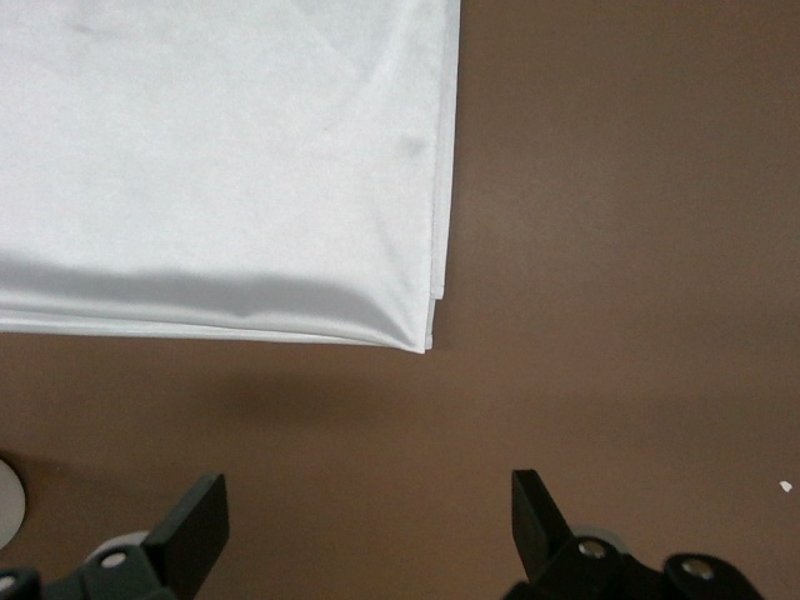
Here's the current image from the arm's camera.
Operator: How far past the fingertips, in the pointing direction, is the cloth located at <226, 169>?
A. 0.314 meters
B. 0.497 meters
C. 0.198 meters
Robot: C.
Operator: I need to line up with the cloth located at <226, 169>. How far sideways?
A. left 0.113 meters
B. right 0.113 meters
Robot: A.
